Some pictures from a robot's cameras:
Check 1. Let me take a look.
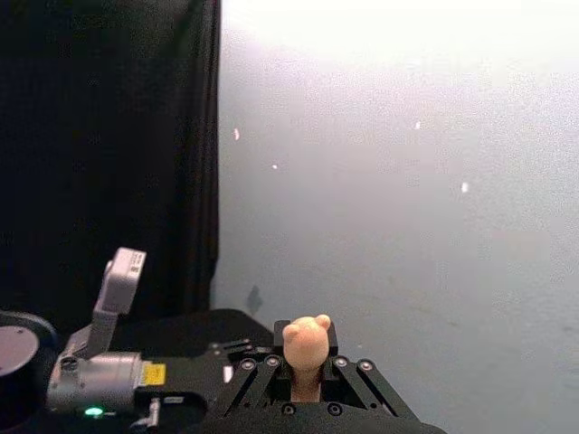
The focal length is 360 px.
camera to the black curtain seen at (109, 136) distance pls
~91.6 cm
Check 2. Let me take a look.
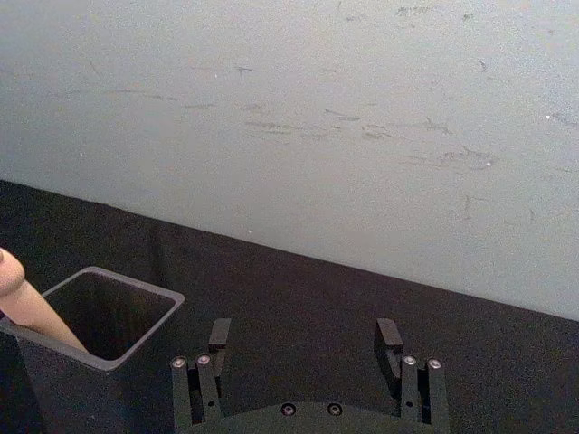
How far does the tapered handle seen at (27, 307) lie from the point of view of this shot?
~14.8 cm
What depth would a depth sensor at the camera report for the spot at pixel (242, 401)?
~27.3 cm
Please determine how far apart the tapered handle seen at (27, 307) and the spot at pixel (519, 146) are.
~40.5 cm
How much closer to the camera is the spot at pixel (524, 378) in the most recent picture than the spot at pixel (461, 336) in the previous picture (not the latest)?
16.0 cm
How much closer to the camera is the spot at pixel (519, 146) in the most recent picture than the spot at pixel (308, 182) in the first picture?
36.0 cm
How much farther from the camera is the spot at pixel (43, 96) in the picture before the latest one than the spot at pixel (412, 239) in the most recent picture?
41.7 cm
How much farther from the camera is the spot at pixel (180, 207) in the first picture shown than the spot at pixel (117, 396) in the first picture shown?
~67.9 cm
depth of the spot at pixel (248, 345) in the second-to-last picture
~44.6 cm
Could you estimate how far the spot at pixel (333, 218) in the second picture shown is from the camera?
~44.3 cm
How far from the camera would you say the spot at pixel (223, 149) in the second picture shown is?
~45.8 cm
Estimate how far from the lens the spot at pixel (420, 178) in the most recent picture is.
~38.9 cm
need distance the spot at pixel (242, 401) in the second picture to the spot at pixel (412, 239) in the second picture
~26.1 cm
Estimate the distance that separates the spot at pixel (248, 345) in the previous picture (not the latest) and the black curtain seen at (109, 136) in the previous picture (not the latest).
~72.6 cm
